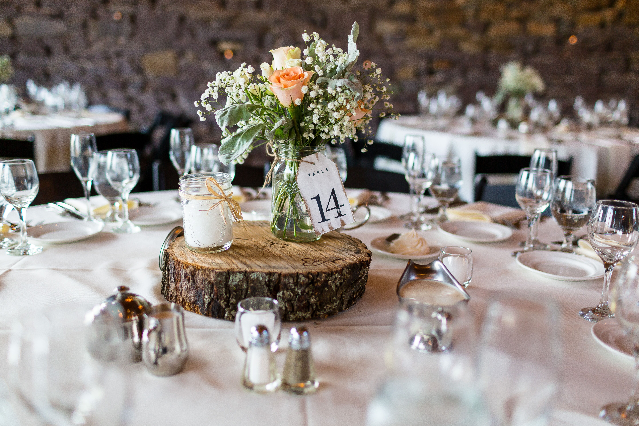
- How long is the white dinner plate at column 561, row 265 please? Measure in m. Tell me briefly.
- I'd guess 0.17m.
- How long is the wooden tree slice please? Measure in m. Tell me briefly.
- I'd guess 0.32m.
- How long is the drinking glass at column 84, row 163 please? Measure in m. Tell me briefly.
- I'd guess 0.20m.
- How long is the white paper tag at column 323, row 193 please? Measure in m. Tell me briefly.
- I'd guess 0.14m.
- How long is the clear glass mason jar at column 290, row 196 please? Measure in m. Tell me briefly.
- I'd guess 0.17m.
